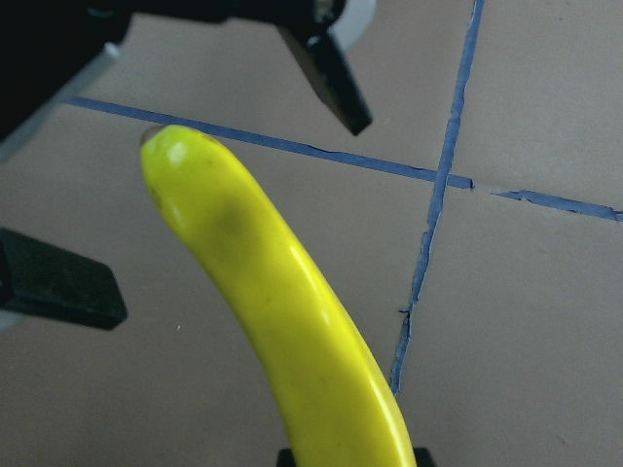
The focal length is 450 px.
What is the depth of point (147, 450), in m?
0.30
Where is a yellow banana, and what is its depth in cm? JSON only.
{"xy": [338, 408], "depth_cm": 12.4}
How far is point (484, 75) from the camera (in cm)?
38.8
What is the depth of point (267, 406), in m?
0.30
